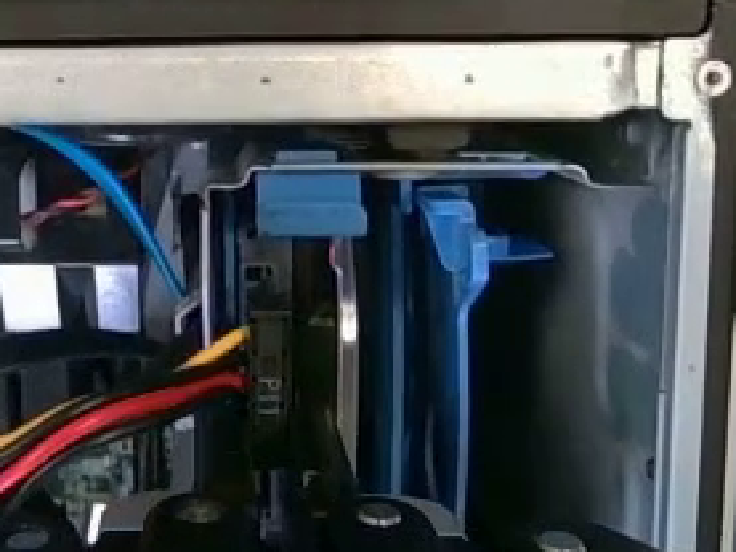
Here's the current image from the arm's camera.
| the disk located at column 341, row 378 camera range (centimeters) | 17.2 |
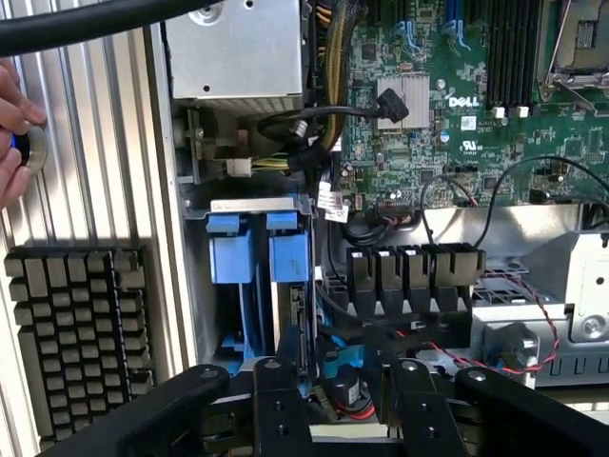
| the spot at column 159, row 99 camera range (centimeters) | 17.4 |
